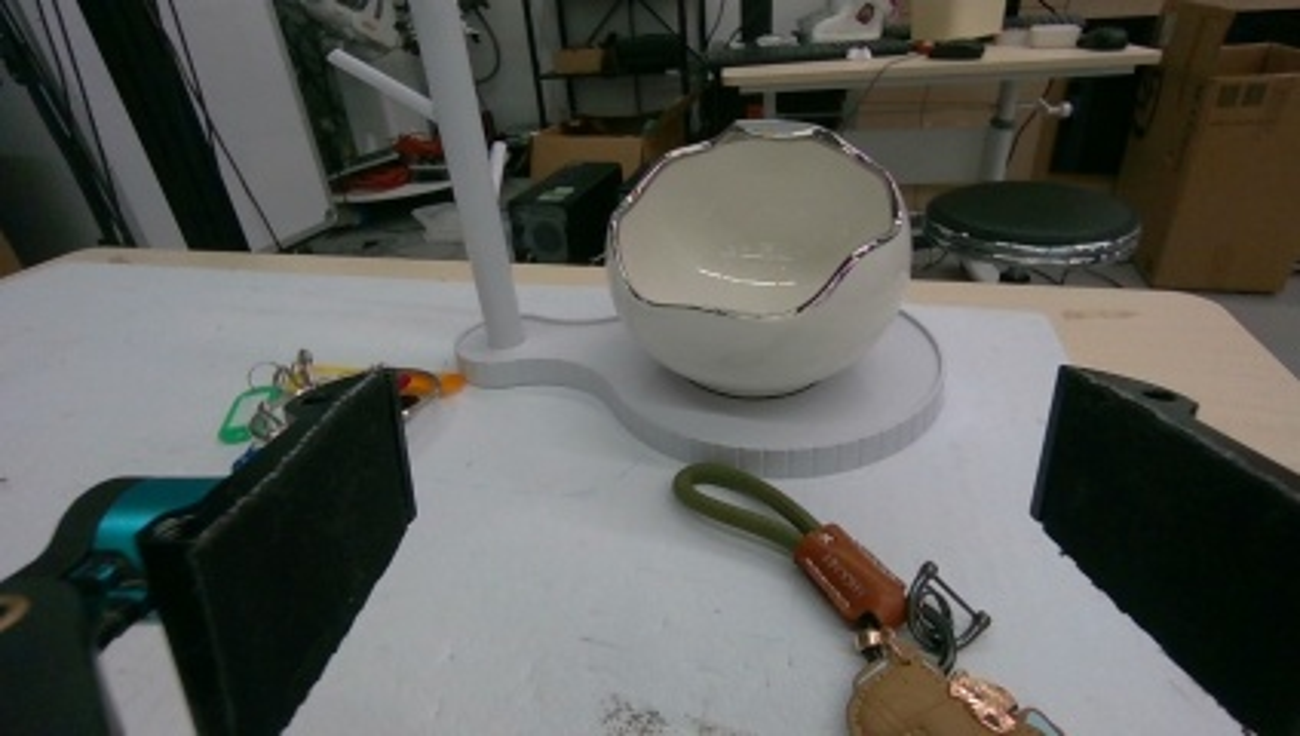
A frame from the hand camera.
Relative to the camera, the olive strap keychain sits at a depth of 24 centimeters.
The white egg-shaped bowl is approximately 13 centimeters in width.
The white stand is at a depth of 30 centimeters.
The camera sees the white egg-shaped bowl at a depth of 35 centimeters.
